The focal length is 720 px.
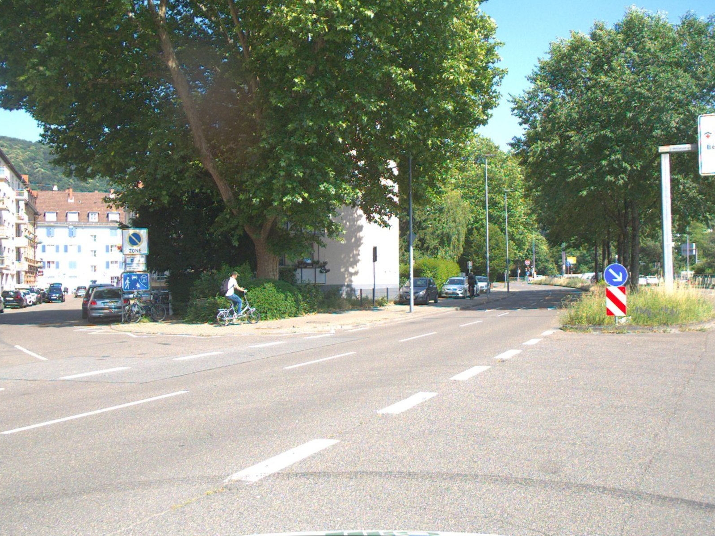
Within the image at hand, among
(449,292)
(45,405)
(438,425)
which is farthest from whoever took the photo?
(449,292)

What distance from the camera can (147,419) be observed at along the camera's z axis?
26.3ft

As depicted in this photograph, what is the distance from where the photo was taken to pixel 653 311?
19.7 metres

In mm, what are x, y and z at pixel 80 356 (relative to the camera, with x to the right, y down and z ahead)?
(-6240, 1894, 16153)

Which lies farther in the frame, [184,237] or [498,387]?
[184,237]

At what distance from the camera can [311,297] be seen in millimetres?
30279

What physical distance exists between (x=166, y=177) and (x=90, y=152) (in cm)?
316

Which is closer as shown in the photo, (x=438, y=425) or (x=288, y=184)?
(x=438, y=425)

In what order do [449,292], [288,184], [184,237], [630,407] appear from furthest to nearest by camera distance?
1. [449,292]
2. [184,237]
3. [288,184]
4. [630,407]

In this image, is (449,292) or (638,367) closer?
(638,367)

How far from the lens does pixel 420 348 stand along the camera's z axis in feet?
51.9

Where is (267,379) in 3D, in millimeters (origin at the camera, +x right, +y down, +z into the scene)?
(-1388, 1653, 11166)

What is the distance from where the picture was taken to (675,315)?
19362 millimetres

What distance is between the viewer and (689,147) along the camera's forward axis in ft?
94.3

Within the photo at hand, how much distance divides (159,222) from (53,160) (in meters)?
5.68

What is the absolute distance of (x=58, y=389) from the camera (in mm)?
10888

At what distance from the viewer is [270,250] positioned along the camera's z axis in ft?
96.2

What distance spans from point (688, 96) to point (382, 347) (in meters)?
21.1

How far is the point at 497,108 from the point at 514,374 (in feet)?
65.0

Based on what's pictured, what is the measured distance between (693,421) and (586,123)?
28305mm

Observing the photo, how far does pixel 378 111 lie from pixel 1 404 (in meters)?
18.8

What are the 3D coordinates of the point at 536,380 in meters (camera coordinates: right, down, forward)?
(2.54, 1.53, 10.33)

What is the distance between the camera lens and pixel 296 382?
10756 mm
